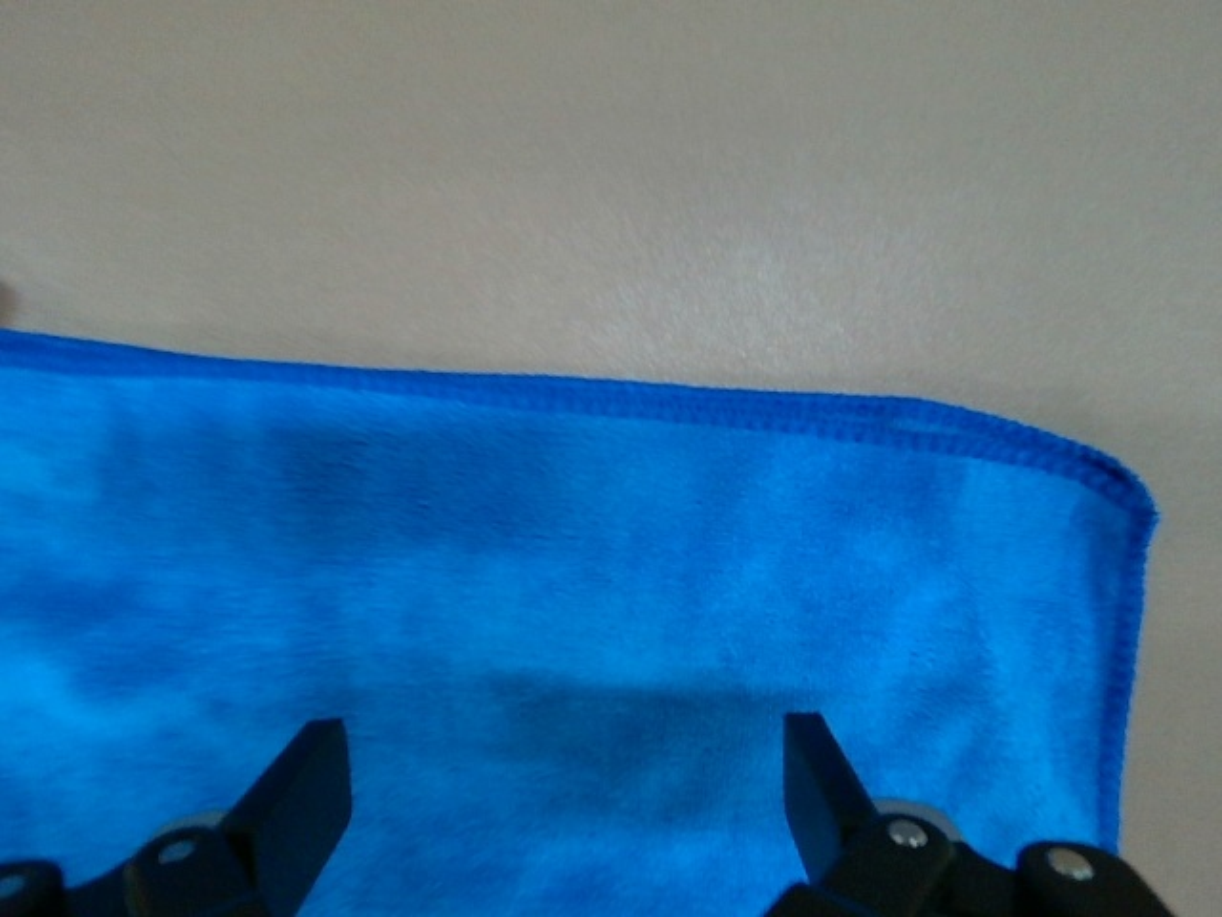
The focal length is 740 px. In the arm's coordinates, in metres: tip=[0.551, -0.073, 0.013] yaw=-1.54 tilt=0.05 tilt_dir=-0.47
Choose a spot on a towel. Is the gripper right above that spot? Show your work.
Towel: pixel (562, 597)
Spot straight below the gripper: (569, 703)
Gap right in the picture ≈ -0.001 m
Gap up in the picture ≈ 0.027 m
Picture right, in the arm's axes = (cos(yaw), sin(yaw)) = (cos(-1.54), sin(-1.54)) = (0.031, -1.000)
Picture up, in the arm's axes = (-sin(yaw), cos(yaw)) = (1.000, 0.031)
Move = gap right * picture right + gap up * picture up = -0.001 * (0.031, -1.000) + 0.027 * (1.000, 0.031) = (0.027, 0.002) m
Target = tip + move = (0.551, -0.073) + (0.027, 0.002) = (0.578, -0.071) m
Length of the move = sqrt(0.027^2 + 0.002^2) = 0.027 m
Lined up (within 0.02 m)? 0.027 >= 0.02, so no
